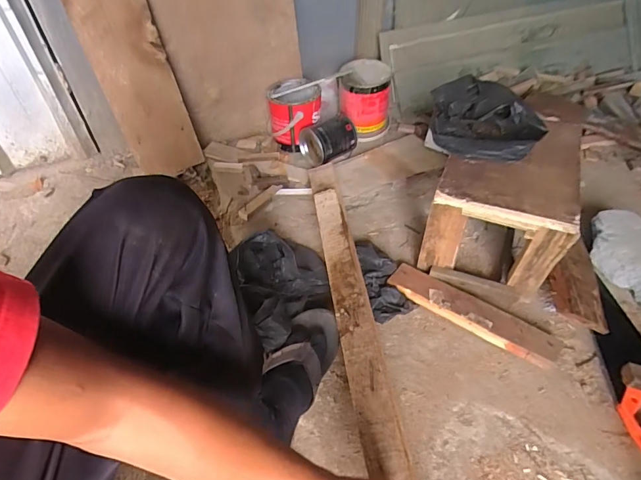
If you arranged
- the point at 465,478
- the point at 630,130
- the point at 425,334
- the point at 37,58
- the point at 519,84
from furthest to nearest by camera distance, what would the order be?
the point at 519,84
the point at 630,130
the point at 37,58
the point at 425,334
the point at 465,478

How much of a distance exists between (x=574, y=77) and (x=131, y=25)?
1.413 m

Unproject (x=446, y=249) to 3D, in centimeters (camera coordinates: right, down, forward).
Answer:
(24.4, 1.8, 80.6)

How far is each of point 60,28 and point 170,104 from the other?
289 mm

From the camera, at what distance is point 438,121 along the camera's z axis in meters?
0.851

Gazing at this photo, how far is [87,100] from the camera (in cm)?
107.5

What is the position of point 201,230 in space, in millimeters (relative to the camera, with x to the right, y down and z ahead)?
(-113, -9, 375)

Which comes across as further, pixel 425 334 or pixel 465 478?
pixel 425 334

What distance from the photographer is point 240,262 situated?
2.697 ft

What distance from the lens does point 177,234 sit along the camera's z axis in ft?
1.139

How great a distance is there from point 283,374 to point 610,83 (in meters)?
1.428

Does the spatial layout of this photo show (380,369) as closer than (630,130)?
Yes

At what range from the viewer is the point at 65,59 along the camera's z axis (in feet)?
3.270

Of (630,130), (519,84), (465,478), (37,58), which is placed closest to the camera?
(465,478)

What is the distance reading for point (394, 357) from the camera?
29.20 inches

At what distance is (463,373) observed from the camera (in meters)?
0.722

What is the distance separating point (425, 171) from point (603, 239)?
0.418 metres

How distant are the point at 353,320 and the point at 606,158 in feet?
3.004

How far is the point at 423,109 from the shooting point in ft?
4.044

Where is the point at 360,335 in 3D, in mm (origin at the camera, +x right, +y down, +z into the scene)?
(65, 158, 674)

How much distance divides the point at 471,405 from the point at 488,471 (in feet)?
0.316

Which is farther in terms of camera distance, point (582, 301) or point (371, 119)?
point (371, 119)

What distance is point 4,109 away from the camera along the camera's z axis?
107.5 centimetres
